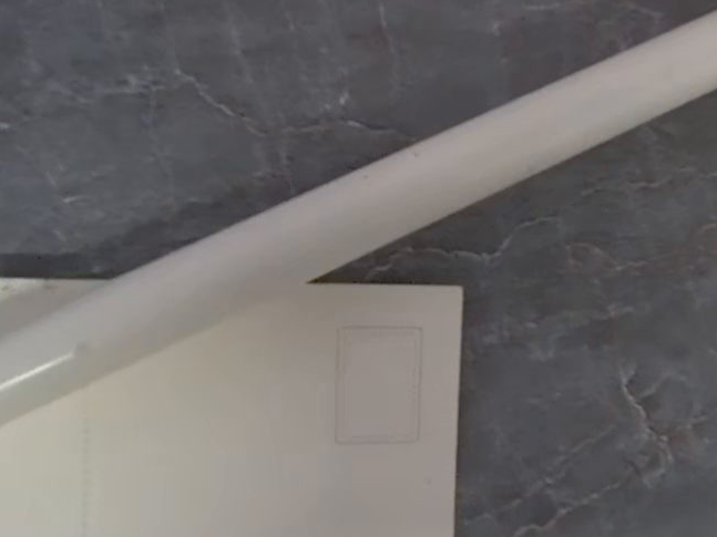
**Question:** Say the depth of point (200, 74). In centimeters, please. Number only.
**Answer:** 15.1

**Question:** distance from camera to point (655, 312), in centimeters? Number only.
**Answer:** 14.9

**Question:** Tell me the distance from the viewpoint to point (694, 234). In centimeters, please. Number only.
**Answer:** 14.9

**Question:** What's the depth of point (693, 126) in this frame, in centimeters? Number only.
**Answer:** 15.0

